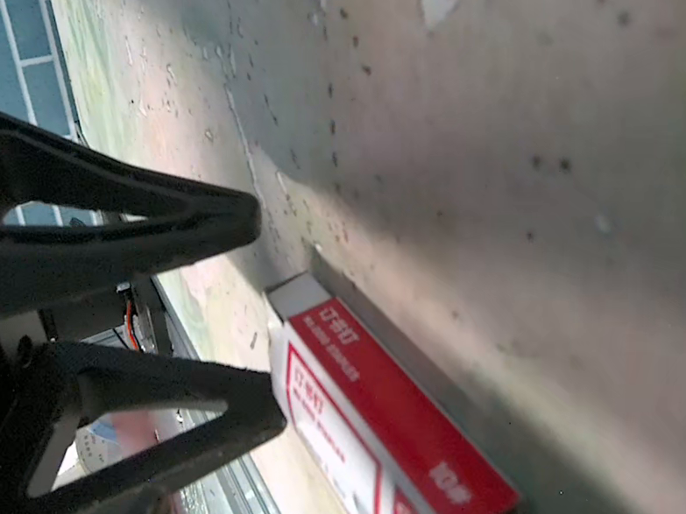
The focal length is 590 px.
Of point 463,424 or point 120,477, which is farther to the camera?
point 120,477

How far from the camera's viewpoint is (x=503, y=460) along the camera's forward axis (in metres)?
0.09

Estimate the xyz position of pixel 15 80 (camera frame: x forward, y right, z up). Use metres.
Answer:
(0.634, -0.376, 0.189)

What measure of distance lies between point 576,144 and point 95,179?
0.09 m

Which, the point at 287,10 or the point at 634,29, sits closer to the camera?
the point at 634,29

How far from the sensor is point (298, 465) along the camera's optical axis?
0.19m

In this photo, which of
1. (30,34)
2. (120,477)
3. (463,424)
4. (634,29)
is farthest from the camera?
(30,34)

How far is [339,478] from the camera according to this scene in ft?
0.36

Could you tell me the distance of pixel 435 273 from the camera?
0.296 ft

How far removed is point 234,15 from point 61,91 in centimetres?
63.1

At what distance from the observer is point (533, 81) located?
6.2 cm

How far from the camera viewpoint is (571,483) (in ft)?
0.26

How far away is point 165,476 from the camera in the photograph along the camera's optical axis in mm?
132

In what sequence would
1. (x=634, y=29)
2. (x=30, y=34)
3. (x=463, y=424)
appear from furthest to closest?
(x=30, y=34)
(x=463, y=424)
(x=634, y=29)

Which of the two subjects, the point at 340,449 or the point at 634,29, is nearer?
the point at 634,29

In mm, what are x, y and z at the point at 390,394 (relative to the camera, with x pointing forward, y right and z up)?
(102, 7, -20)

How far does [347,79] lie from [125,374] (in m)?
0.10

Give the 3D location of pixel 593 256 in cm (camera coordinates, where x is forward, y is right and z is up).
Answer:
(6.4, 2.6, 0.1)

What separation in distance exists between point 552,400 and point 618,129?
34 mm

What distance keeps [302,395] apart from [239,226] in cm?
3.2

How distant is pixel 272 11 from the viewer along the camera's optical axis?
0.11 m

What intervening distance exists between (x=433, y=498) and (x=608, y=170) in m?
0.05

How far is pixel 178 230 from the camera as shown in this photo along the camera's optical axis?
106mm
